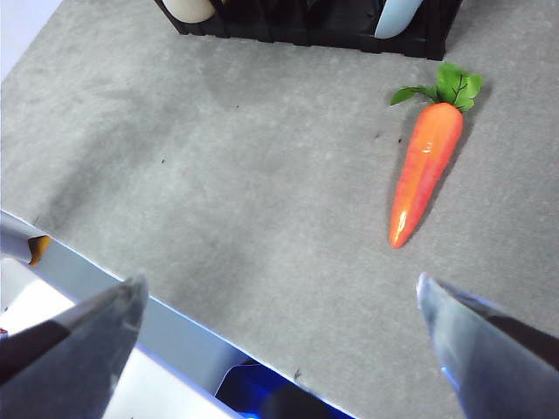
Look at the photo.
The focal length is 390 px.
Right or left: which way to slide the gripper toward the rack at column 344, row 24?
right

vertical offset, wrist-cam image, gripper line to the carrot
0.9 centimeters up

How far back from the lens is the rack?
48.5 centimeters

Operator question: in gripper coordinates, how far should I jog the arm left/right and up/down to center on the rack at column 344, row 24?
7.2 centimeters right / 10.8 centimeters up

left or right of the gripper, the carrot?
right

